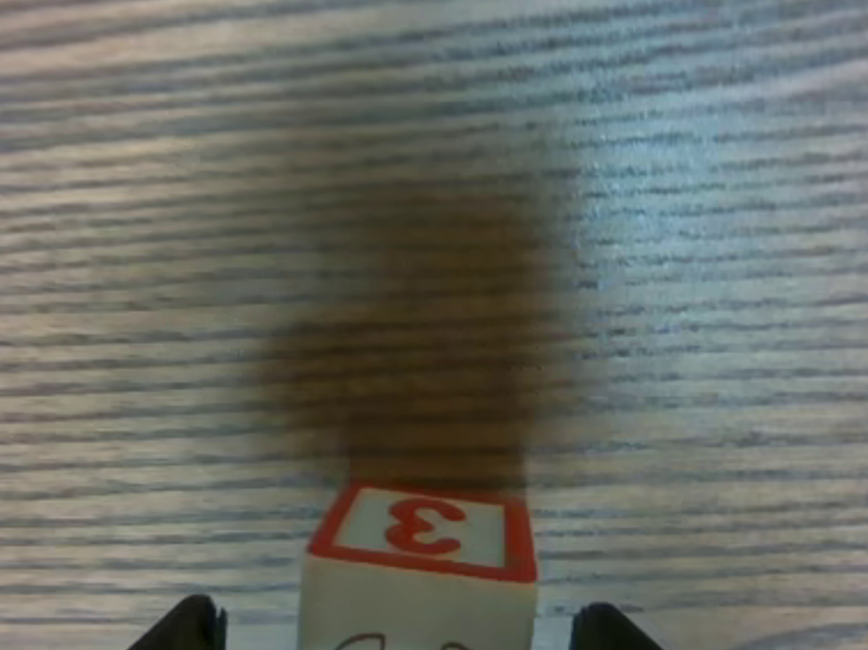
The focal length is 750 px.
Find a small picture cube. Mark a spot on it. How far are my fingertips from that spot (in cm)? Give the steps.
Where the fingertips would meet: pixel (415, 640), depth ≈ 9.5 cm
Small picture cube: pixel (420, 556), depth ≈ 9.3 cm
Ahead = object depth - fingertip depth = 9.3 - 9.5 = -0.2 cm
Right of the fingertips ≈ 0.1 cm
Down from the fingertips ≈ -1.1 cm
Total distance = √(ahead² + right² + down²) = √((-0.2)² + 0.1² + (-1.1)²) = 1.1 cm
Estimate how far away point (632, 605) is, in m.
0.121
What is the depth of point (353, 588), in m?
0.090
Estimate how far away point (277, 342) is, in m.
0.118
